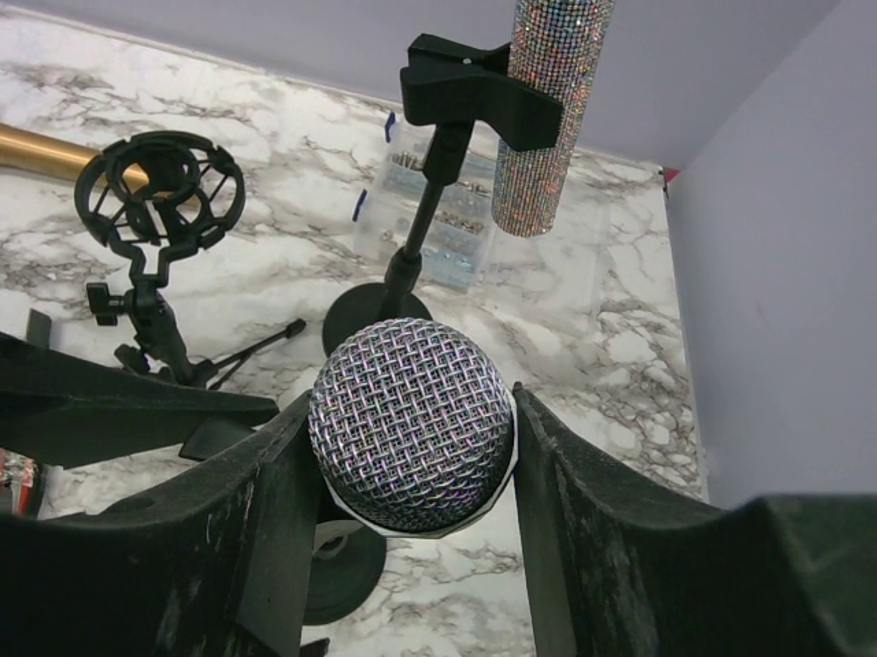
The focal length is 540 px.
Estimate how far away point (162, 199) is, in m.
0.310
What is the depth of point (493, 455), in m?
0.096
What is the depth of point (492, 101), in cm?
25.3
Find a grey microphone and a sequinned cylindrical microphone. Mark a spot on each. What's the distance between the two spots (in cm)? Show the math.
Grey microphone: at (413, 420), depth ≈ 10.8 cm
Sequinned cylindrical microphone: at (558, 33), depth ≈ 21.7 cm
Difference across the image ≈ 14.9 cm
Depth difference = 21.7 − 10.8 = 10.9 cm
Total distance = √(difference across the image² + depth difference²) = √(14.9² + 10.9²) = 18.5 cm
